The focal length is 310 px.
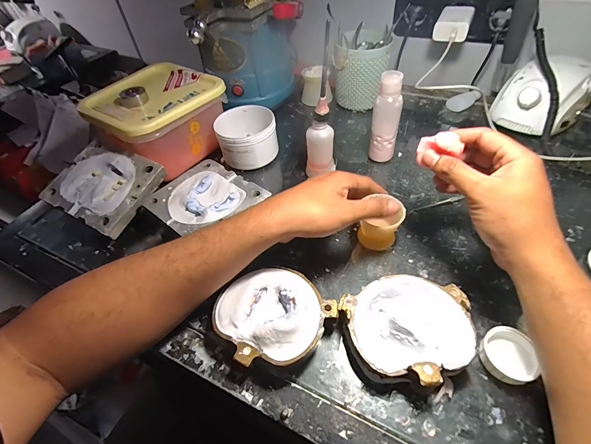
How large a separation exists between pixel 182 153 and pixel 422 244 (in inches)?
14.21

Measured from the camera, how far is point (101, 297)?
9.94 inches

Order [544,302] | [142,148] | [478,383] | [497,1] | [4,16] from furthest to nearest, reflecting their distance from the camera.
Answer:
[4,16] → [497,1] → [142,148] → [478,383] → [544,302]

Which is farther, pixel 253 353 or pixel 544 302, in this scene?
pixel 253 353

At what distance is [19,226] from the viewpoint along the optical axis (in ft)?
1.467

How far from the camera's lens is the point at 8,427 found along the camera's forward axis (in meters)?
0.204

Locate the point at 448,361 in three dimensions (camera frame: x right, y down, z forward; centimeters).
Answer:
(12.5, 11.4, 25.4)

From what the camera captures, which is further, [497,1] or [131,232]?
[497,1]

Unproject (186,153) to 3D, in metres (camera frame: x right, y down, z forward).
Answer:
(-0.166, -0.104, 0.472)

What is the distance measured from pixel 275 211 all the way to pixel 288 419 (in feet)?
0.588

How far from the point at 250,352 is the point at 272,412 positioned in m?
0.052

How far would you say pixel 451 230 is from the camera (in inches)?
15.07

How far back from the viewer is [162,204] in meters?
0.389

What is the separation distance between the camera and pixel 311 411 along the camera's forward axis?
0.872 ft

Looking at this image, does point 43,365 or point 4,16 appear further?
point 4,16

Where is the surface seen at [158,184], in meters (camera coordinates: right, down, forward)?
(-0.187, -0.052, 0.425)

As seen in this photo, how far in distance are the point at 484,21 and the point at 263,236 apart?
56.4 cm

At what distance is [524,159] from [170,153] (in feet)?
1.399

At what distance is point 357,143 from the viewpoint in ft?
1.696

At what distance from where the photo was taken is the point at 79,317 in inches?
9.58

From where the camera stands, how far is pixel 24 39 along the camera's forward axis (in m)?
0.939

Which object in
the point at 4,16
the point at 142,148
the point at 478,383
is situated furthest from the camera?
the point at 4,16

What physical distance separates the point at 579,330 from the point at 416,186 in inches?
10.25
